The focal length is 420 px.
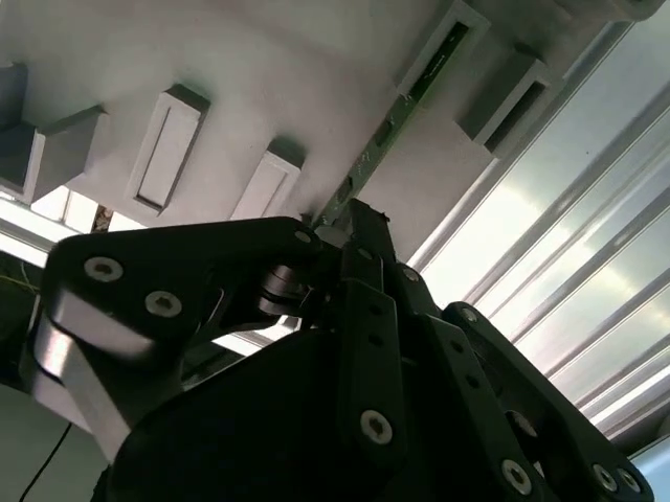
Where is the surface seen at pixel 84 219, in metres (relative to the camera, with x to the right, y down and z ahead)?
(-0.135, -0.016, 0.222)

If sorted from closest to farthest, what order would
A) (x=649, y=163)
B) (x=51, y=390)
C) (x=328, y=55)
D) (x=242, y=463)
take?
(x=242, y=463) < (x=51, y=390) < (x=328, y=55) < (x=649, y=163)

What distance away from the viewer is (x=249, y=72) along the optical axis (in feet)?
0.563

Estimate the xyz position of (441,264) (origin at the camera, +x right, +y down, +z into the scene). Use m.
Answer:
(0.059, 0.009, 0.226)

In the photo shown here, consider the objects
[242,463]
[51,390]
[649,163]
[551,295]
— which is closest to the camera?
[242,463]

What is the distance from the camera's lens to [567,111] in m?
0.182

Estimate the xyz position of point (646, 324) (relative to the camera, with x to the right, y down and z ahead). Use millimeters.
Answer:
(184, 45, 241)

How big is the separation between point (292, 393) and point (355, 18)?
145 millimetres

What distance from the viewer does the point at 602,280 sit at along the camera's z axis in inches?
8.88

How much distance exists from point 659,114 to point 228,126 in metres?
0.190

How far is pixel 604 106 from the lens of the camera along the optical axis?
18.0cm

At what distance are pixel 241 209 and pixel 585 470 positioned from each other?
0.159m

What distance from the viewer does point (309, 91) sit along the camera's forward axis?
0.175m

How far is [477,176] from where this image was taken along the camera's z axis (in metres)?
0.192

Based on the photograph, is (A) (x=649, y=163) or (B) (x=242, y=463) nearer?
(B) (x=242, y=463)

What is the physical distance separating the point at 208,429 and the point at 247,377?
0.042 ft

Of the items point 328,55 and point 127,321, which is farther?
point 328,55

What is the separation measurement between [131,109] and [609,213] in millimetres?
233

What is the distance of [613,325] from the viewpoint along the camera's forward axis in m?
0.242

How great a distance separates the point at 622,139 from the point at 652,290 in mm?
95

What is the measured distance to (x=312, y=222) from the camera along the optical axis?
0.207m

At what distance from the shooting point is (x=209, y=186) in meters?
0.199

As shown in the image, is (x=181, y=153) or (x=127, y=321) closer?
(x=127, y=321)
